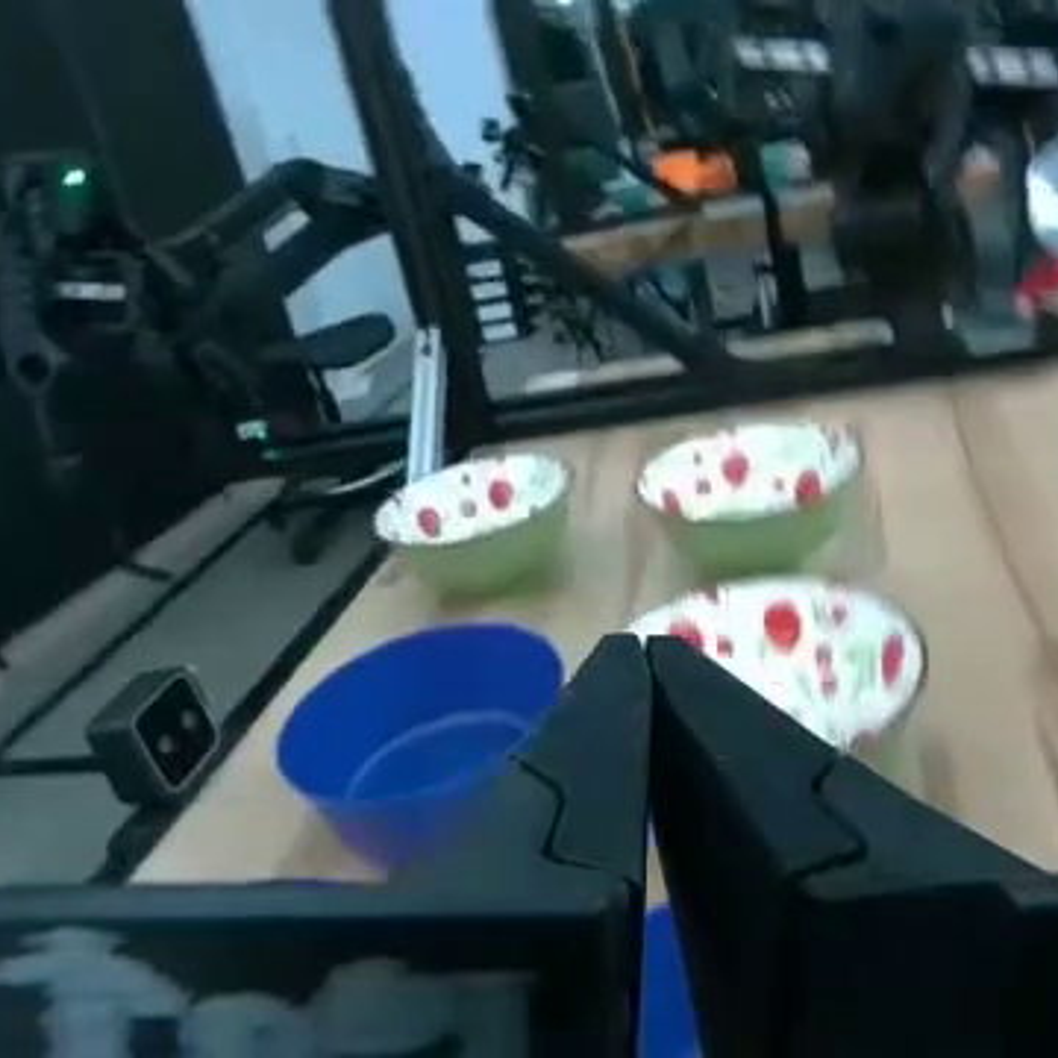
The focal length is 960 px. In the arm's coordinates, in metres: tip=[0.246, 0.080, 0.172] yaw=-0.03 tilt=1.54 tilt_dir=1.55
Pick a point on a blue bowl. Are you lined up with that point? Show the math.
Blue bowl: at (404, 730)
Spot straight below the gripper: below the image
Gap right in the image ≈ -0.136 m
Gap up in the image ≈ 0.279 m
Image right, in the arm's axes = (cos(yaw), sin(yaw)) = (cos(-0.03), sin(-0.03)) = (1.000, -0.030)
Image up, in the arm's axes = (-sin(yaw), cos(yaw)) = (0.030, 1.000)
Move = gap right * image right + gap up * image up = -0.136 * (1.000, -0.030) + 0.279 * (0.030, 1.000) = (-0.128, 0.283) m
New position = tip + move = (0.246, 0.080) + (-0.128, 0.283) = (0.118, 0.363) m
Length of the move = sqrt((-0.128)^2 + 0.283^2) = 0.311 m
Lined up (within 0.02 m)? 0.311 >= 0.02, so no
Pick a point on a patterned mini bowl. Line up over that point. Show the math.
Patterned mini bowl: at (800, 633)
Spot straight below the gripper: below the image
Gap right in the image ≈ 0.045 m
Gap up in the image ≈ 0.247 m
Image right, in the arm's axes = (cos(yaw), sin(yaw)) = (cos(-0.03), sin(-0.03)) = (1.000, -0.030)
Image up, in the arm's axes = (-sin(yaw), cos(yaw)) = (0.030, 1.000)
Move = gap right * image right + gap up * image up = 0.045 * (1.000, -0.030) + 0.247 * (0.030, 1.000) = (0.052, 0.246) m
New position = tip + move = (0.246, 0.080) + (0.052, 0.246) = (0.298, 0.326) m
Length of the move = sqrt(0.052^2 + 0.246^2) = 0.251 m
Lined up to begin with (within 0.02 m)? 0.251 >= 0.02, so no
